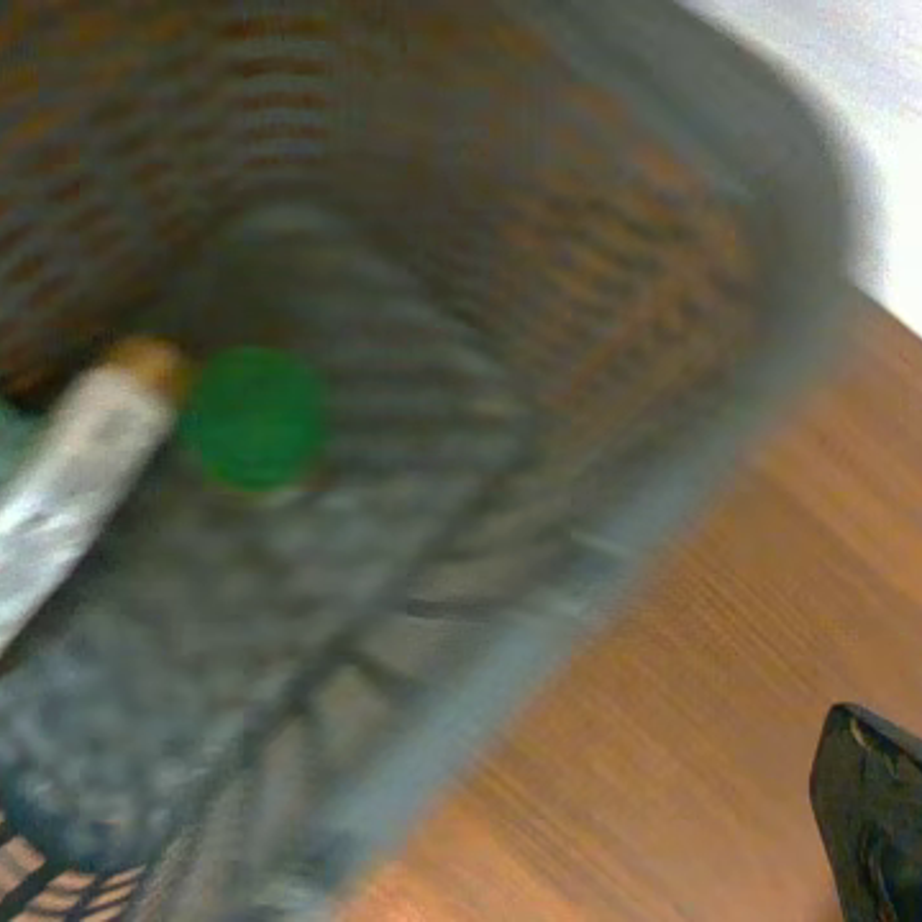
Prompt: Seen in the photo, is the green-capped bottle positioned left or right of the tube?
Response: right

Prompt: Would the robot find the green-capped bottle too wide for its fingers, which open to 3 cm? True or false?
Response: true

